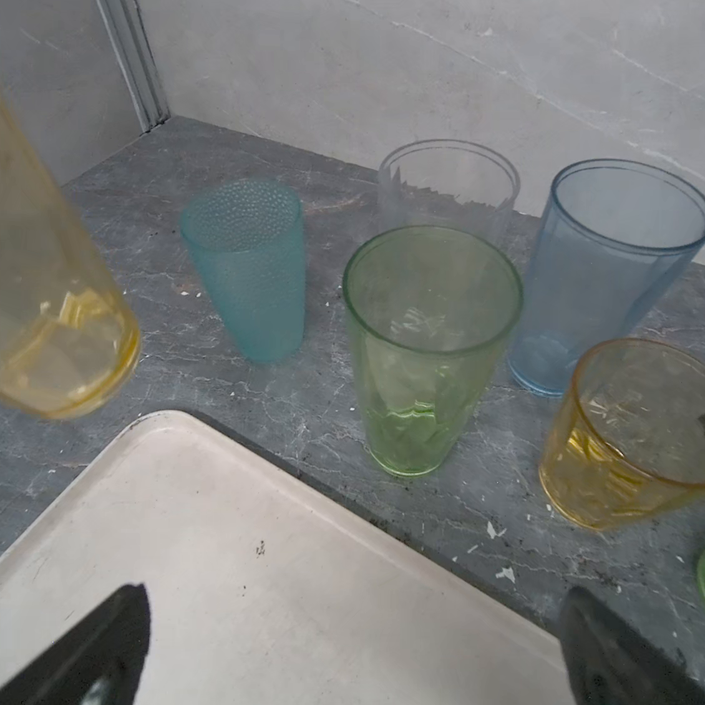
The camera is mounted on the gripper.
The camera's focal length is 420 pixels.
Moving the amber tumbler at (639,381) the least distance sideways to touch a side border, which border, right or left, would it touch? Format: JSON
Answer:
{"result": "right"}
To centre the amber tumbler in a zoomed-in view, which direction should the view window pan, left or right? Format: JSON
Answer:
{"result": "right"}
